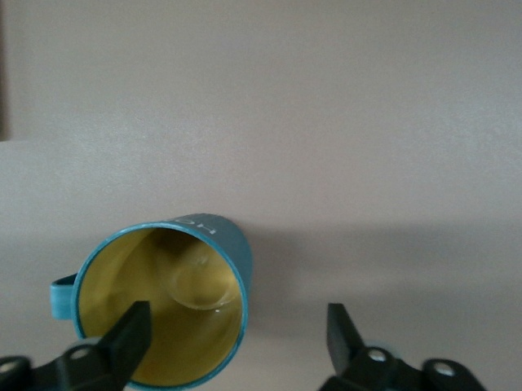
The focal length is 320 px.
Query: If this photo were mirrored left-to-right, would the handle at column 62, row 287 appear on the left or right of the cup at column 188, row 264?
Result: right
Query: Suppose the lens is sharp at the distance of the cup at column 188, row 264. Is the handle at column 62, row 287 blurry from being behind the focus or in front of the focus?
Result: in front of the focus
Query: Which side of the cup at column 188, row 264, left or right in the camera view, faces away from the handle at column 62, row 287?
Result: right
Query: With equal real widths, which would appear narrower in the image: the handle at column 62, row 287 or the cup at column 188, row 264?
Result: the cup
